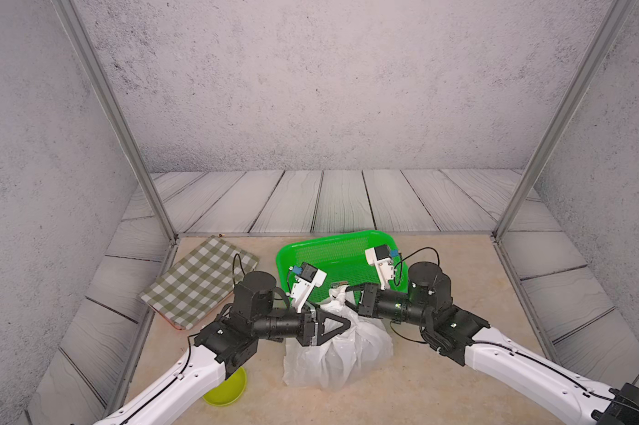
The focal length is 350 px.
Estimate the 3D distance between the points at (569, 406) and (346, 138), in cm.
81.6
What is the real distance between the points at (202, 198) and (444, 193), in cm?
80.9
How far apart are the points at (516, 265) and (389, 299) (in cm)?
77.6
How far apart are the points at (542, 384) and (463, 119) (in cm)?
74.7
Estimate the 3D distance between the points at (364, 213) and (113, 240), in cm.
77.2
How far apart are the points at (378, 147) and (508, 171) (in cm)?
42.5
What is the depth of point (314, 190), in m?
1.136
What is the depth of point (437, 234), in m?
1.248
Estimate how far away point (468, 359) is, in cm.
55.2
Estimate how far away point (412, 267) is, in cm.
60.1
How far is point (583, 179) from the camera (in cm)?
88.1
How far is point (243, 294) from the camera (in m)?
0.558
